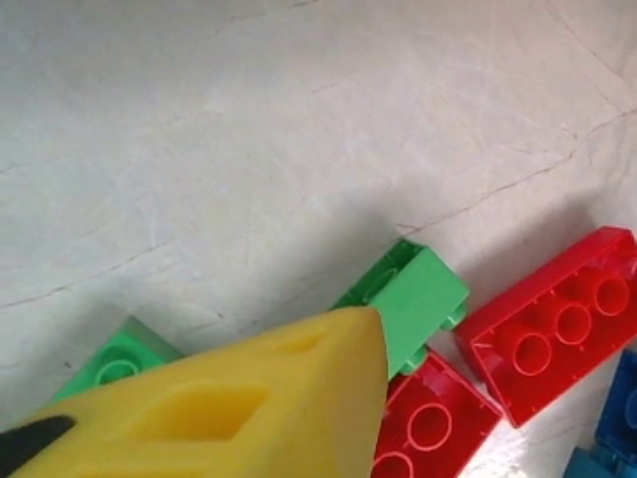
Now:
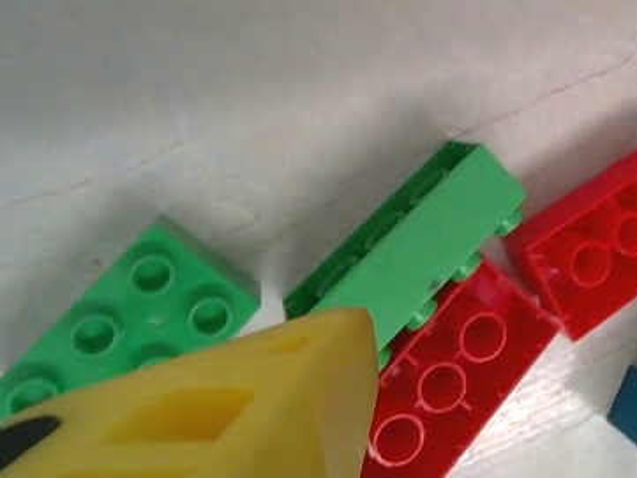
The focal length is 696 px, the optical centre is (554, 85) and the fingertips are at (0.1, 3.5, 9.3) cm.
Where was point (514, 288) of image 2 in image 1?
[459, 379]
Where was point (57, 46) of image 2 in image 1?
[39, 163]
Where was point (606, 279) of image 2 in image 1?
[546, 368]
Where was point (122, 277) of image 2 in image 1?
[91, 379]
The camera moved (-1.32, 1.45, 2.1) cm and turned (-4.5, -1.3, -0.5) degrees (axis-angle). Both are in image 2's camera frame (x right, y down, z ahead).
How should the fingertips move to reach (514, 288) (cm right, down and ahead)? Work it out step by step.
Match in image 1: (459, 379)
Lens distortion: small
Without the rotation = (459, 379) rotated by (4.5, 1.3, 0.5) degrees = (475, 315)
Parallax in x = 475 - 514 = -39 px
Pixels from centre = 475 - 554 = -79 px
Depth = (focal length × move right - pixels from centre × move ahead) / parallax = (696 × (-1.32) - (-79) × 2.1) / (-39) = (-918.72 - (-165.9)) / (-39) = -752.82 / (-39) = 19.3 cm
Right of the camera = (x - centre x) × depth / focal length = (514 - 554) × 19.3 / 696 = -1.1 cm
Down from the camera = (y - centre y) × depth / focal length = (288 - 85) × 19.3 / 696 = 5.6 cm
From the fingertips = (right, down, depth) - fingertips = (-1.1, 5.6, 19.3) - (0.1, 3.5, 9.3) = (-1.2, 2.1, 10.0) cm
Would the fingertips close on that exact spot? no
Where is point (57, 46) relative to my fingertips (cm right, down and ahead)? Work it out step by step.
Match in image 1: (39, 163)
Lens distortion: small
Without the rotation = (39, 163) rotated by (4.5, 1.3, 0.5) degrees = (65, 103)
Parallax in y = 103 - 46 = 57 px
Pixels from centre = 103 - 85 = 18 px
Depth = (focal length × move down - pixels from centre × move ahead) / parallax = (696 × 1.45 - 18 × 2.1) / 57 = (1009.2 - 37.8) / 57 = 971.4 / 57 = 17.0 cm
Right of the camera ≈ -12.3 cm
Down from the camera ≈ -1.0 cm
From the fingertips = (right, down, depth) - fingertips = (-12.3, -1.0, 17.0) - (0.1, 3.5, 9.3) = (-12.4, -4.5, 7.7) cm
Would the fingertips close on that exact spot? no
